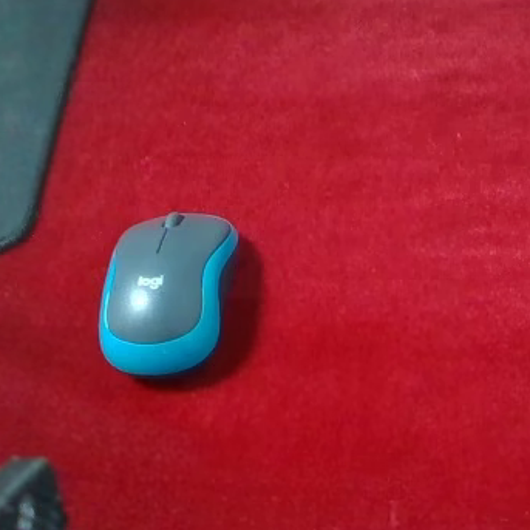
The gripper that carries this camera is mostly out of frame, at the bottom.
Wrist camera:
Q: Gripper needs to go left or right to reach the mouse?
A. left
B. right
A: A.
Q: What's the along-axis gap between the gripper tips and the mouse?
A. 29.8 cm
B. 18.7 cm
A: A.
